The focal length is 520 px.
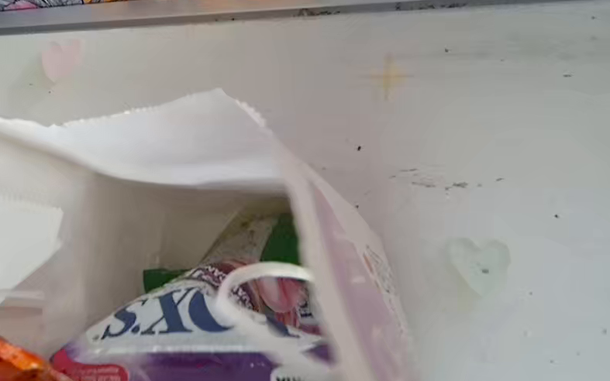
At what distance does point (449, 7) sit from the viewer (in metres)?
0.42

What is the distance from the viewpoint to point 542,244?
364 mm

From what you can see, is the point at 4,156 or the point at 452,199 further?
the point at 452,199

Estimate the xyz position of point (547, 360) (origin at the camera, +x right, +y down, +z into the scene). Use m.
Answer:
(0.131, 0.088, 0.350)

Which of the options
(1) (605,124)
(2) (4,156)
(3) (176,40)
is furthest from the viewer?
(3) (176,40)

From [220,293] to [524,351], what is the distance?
0.23 m

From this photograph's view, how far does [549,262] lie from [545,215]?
0.03 meters

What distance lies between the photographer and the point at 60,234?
0.20 m

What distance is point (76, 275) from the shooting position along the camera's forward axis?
0.21 meters

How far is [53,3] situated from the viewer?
1.795 feet

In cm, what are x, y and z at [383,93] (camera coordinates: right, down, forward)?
(5.4, -6.9, 41.0)

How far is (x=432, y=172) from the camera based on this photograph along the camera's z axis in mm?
388

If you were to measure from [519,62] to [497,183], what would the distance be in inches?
3.24

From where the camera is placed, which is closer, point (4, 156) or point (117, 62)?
point (4, 156)

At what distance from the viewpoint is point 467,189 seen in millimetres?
381

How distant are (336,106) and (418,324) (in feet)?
0.51

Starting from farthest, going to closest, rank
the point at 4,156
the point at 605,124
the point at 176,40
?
1. the point at 176,40
2. the point at 605,124
3. the point at 4,156

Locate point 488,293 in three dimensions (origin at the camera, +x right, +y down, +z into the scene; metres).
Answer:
(0.106, 0.057, 0.364)

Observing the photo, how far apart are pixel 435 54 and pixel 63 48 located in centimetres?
36.3

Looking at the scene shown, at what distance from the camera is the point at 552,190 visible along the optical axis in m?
0.37

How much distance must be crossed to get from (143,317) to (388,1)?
337mm

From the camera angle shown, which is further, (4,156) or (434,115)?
(434,115)

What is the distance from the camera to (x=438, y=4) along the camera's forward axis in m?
0.43
